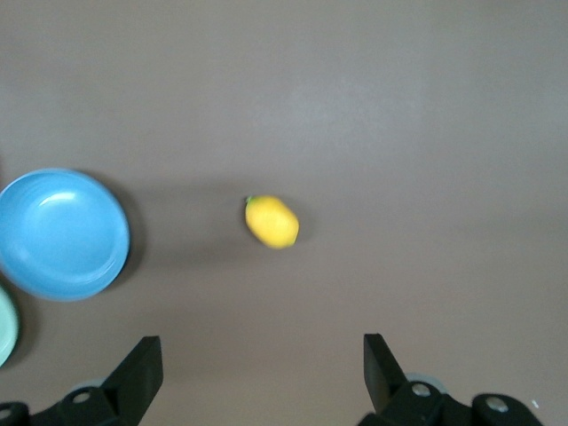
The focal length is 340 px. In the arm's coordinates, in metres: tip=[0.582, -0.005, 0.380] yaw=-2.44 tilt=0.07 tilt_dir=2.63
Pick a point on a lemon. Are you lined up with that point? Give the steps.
Lemon: at (272, 221)
Spot straight below the gripper: (270, 214)
Offset right in the picture: about 0.001 m
Offset up in the picture: about -0.009 m
Picture right, in the arm's axes = (cos(yaw), sin(yaw)) = (cos(-2.44), sin(-2.44)) = (-0.764, -0.645)
Picture up, in the arm's axes = (-sin(yaw), cos(yaw)) = (0.645, -0.764)
Move = offset right * picture right + offset up * picture up = 0.001 * (-0.764, -0.645) + (-0.009) * (0.645, -0.764) = (-0.007, 0.006) m
Goal = tip + move = (0.582, -0.005) + (-0.007, 0.006) = (0.575, 0.001) m
Length of the move = sqrt((-0.007)^2 + 0.006^2) = 0.009 m
Lined up (within 0.02 m)? 0.009 < 0.02, so yes
